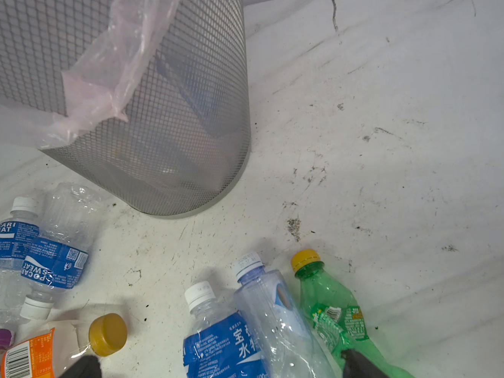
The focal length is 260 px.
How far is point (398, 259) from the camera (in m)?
0.272
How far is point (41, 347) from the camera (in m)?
0.307
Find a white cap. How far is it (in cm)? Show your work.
Location: (200, 292)
Edges: (186, 301), (211, 287)
Size in pixels = sqrt((211 - 186)^2 + (301 - 287)^2) = 29 px
True size: about 2.9 cm
Depth = focal length * true size / size in pixels = 260 * 2.9 / 29 = 26.0 cm
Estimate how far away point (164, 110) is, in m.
0.176
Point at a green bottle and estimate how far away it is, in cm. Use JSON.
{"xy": [329, 307], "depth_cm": 22.3}
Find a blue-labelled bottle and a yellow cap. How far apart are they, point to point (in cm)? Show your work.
Blue-labelled bottle: at (56, 258), depth: about 30.8 cm
Yellow cap: at (107, 332), depth: about 27.3 cm
Offset across the image: about 10.3 cm
Depth offset = 30.8 - 27.3 = 3.5 cm
Straight-line distance = sqrt(offset across the image^2 + depth offset^2) = sqrt(10.3^2 + 3.5^2) = 10.9 cm
